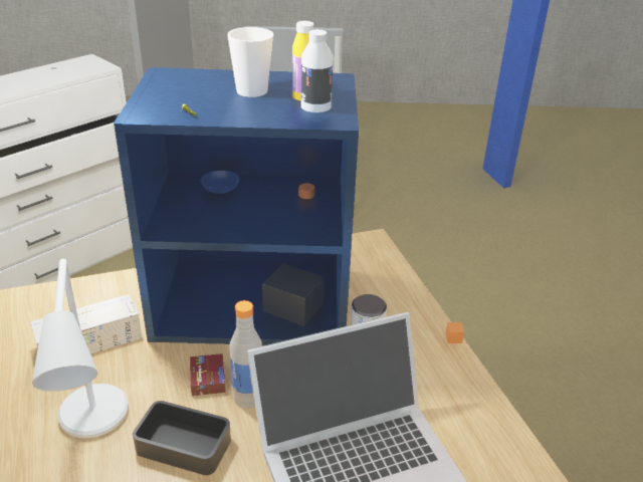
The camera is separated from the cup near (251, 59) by 4.1 ft.
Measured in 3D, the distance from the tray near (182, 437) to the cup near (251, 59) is 2.3 ft.
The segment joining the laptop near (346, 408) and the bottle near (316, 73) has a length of 2.0 ft.
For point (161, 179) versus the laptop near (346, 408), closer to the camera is the laptop near (346, 408).
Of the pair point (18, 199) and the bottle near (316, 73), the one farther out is point (18, 199).
